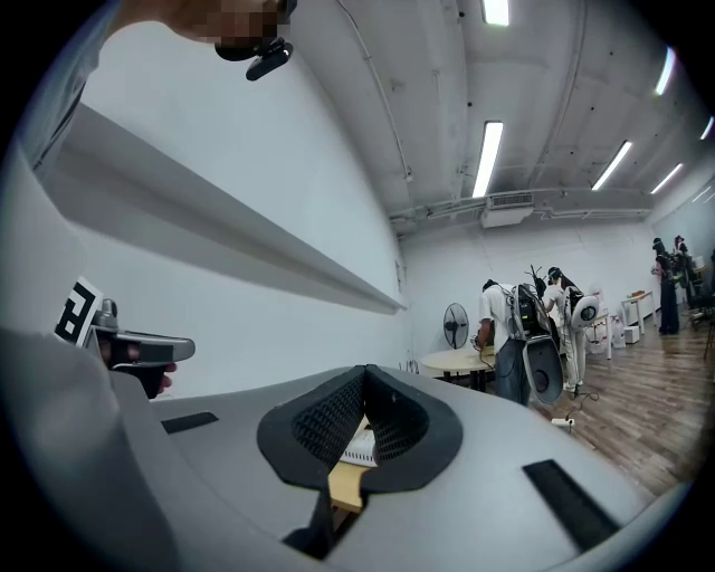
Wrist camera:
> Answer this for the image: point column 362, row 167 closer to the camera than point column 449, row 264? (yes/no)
yes
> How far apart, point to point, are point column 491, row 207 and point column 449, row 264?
That's roughly 135cm.
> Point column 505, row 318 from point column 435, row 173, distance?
It's about 221cm.
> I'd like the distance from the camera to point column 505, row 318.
Roughly 104cm from the viewpoint.
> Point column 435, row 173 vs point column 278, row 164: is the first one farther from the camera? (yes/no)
yes
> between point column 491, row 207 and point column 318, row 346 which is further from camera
Point column 491, row 207 is farther.
